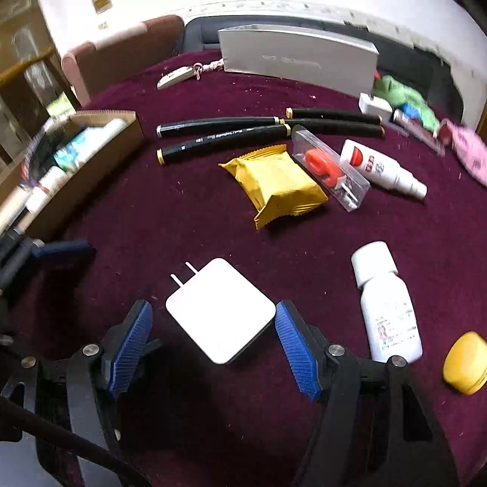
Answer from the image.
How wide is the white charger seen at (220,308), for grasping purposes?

The estimated width of the white charger seen at (220,308) is 44 millimetres.

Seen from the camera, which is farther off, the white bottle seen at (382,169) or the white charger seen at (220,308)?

Of the two, the white bottle seen at (382,169) and the white charger seen at (220,308), the farther is the white bottle.

